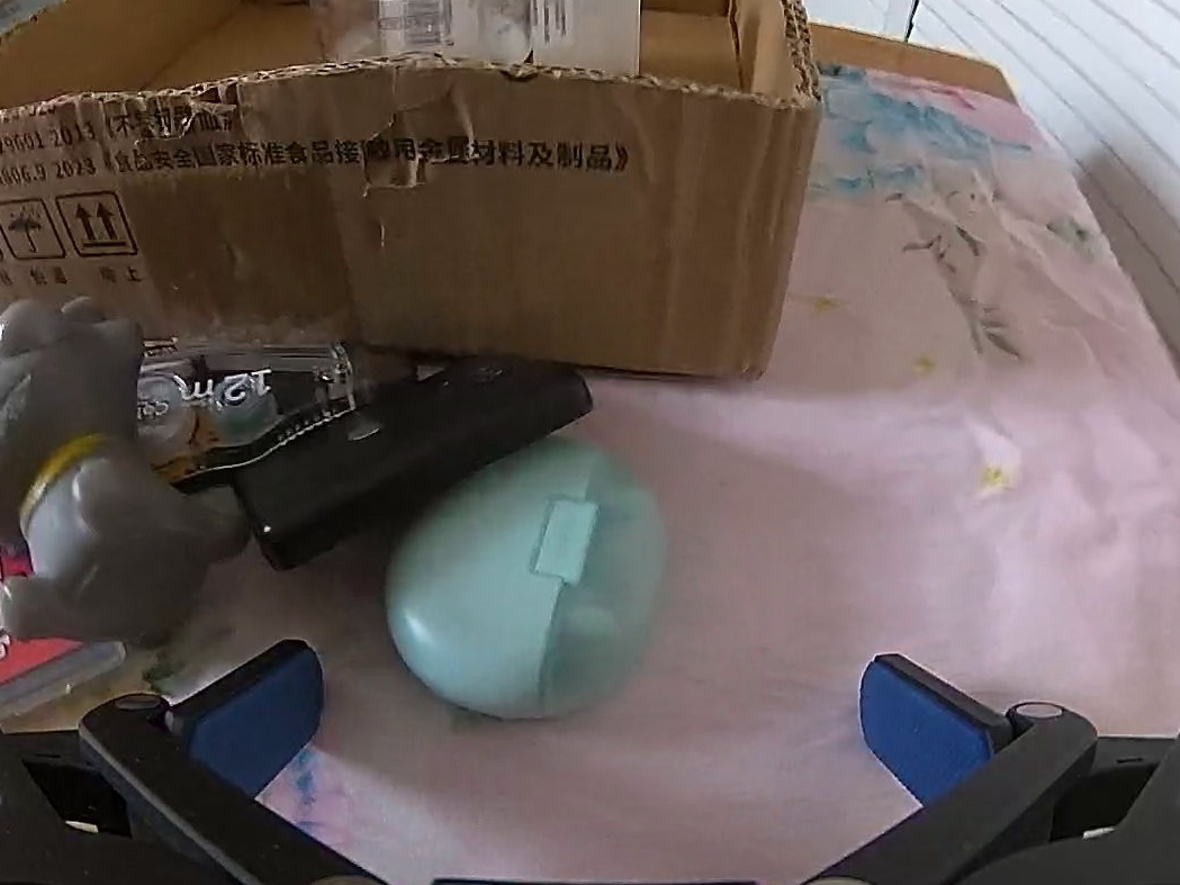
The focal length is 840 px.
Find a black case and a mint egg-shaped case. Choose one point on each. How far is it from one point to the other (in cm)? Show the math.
Black case: pixel (411, 457), depth ~ 14.7 cm
Mint egg-shaped case: pixel (529, 580), depth ~ 14.1 cm
Offset in the image plane ~ 3.0 cm
Depth offset = 14.7 - 14.1 = 0.6 cm
Total distance = sqrt(offset in the image plane**2 + depth offset**2) = sqrt(3.0**2 + 0.6**2) = 3.1 cm
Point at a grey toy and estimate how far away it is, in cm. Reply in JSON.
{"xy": [73, 479], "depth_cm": 12.4}
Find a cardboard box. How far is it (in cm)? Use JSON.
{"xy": [399, 198], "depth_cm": 16.3}
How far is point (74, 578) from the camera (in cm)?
12.1
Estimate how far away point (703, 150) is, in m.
0.15
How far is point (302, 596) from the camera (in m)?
0.16
